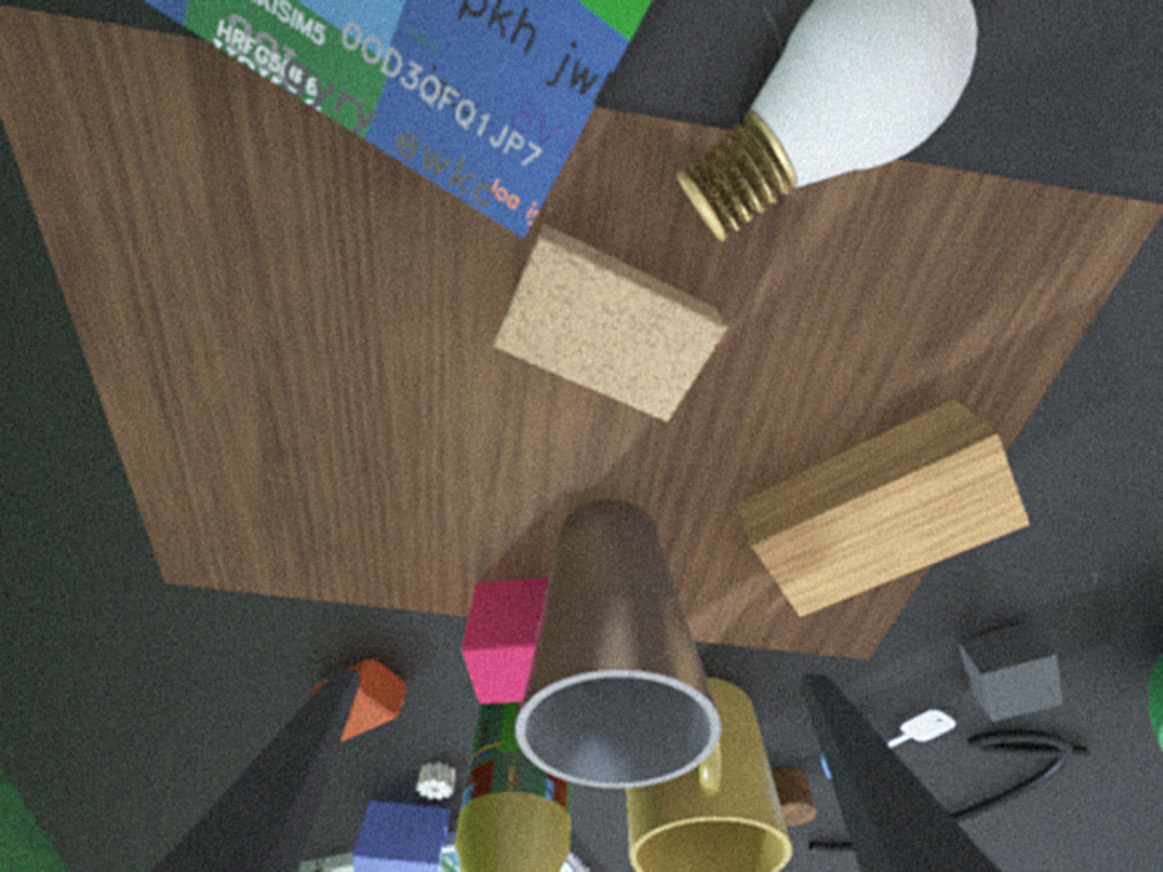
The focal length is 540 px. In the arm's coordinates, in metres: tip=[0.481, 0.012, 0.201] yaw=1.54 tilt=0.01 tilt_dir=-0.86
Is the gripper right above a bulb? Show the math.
Bulb: pixel (838, 102)
Spot straight below the gripper: (584, 393)
Error right in the image ≈ 0.064 m
Error up in the image ≈ 0.105 m
Image right, in the arm's axes = (cos(yaw), sin(yaw)) = (cos(1.54), sin(1.54)) = (0.031, 1.000)
Image up, in the arm's axes = (-sin(yaw), cos(yaw)) = (-1.000, 0.031)
Move = error right * image right + error up * image up = 0.064 * (0.031, 1.000) + 0.105 * (-1.000, 0.031) = (-0.103, 0.067) m
Target = tip + move = (0.481, 0.012) + (-0.103, 0.067) = (0.378, 0.079) m
Distance to move = sqrt((-0.103)^2 + 0.067^2) = 0.123 m
Lined up (within 0.02 m)? 0.123 >= 0.02, so no
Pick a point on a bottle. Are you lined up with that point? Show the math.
Bottle: pixel (509, 803)
Spot straight below the gripper: (584, 393)
Error right in the image ≈ -0.034 m
Error up in the image ≈ -0.173 m
Image right, in the arm's axes = (cos(yaw), sin(yaw)) = (cos(1.54), sin(1.54)) = (0.031, 1.000)
Image up, in the arm's axes = (-sin(yaw), cos(yaw)) = (-1.000, 0.031)
Move = error right * image right + error up * image up = -0.034 * (0.031, 1.000) + (-0.173) * (-1.000, 0.031) = (0.172, -0.039) m
Target = tip + move = (0.481, 0.012) + (0.172, -0.039) = (0.653, -0.027) m
Distance to move = sqrt(0.172^2 + (-0.039)^2) = 0.176 m
Lined up (within 0.02 m)? 0.176 >= 0.02, so no
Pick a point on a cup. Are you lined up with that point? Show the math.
Cup: pixel (609, 634)
Spot straight below the gripper: (584, 393)
Error right in the image ≈ 0.008 m
Error up in the image ≈ -0.047 m
Image right, in the arm's axes = (cos(yaw), sin(yaw)) = (cos(1.54), sin(1.54)) = (0.031, 1.000)
Image up, in the arm's axes = (-sin(yaw), cos(yaw)) = (-1.000, 0.031)
Move = error right * image right + error up * image up = 0.008 * (0.031, 1.000) + (-0.047) * (-1.000, 0.031) = (0.047, 0.007) m
Target = tip + move = (0.481, 0.012) + (0.047, 0.007) = (0.528, 0.019) m
Distance to move = sqrt(0.047^2 + 0.007^2) = 0.048 m
Lined up (within 0.02 m)? 0.048 >= 0.02, so no
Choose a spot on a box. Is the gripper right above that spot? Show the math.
Box: pixel (607, 326)
Spot straight below the gripper: (584, 393)
Error right in the image ≈ 0.008 m
Error up in the image ≈ 0.038 m
Image right, in the arm's axes = (cos(yaw), sin(yaw)) = (cos(1.54), sin(1.54)) = (0.031, 1.000)
Image up, in the arm's axes = (-sin(yaw), cos(yaw)) = (-1.000, 0.031)
Move = error right * image right + error up * image up = 0.008 * (0.031, 1.000) + 0.038 * (-1.000, 0.031) = (-0.038, 0.009) m
Target = tip + move = (0.481, 0.012) + (-0.038, 0.009) = (0.443, 0.021) m
Distance to move = sqrt((-0.038)^2 + 0.009^2) = 0.039 m
Lined up (within 0.02 m)? 0.039 >= 0.02, so no
